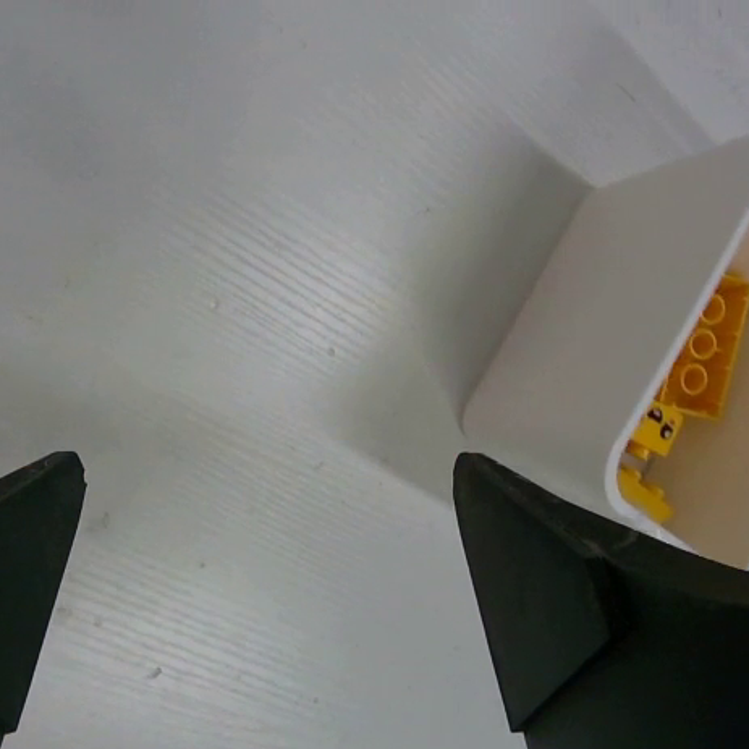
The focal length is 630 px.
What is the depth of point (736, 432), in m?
0.28
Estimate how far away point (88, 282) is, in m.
0.21
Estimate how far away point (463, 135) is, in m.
0.25
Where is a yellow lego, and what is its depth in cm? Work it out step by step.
Pixel: (694, 389)
Edges: (686, 413), (743, 279)
Size in pixels = √((743 − 686)² + (413 − 279)²) = 146 px
Physical size ≈ 6.4 cm
Distance = focal length × physical size ÷ size in pixels = 630 × 6.4 ÷ 146 = 27.6 cm
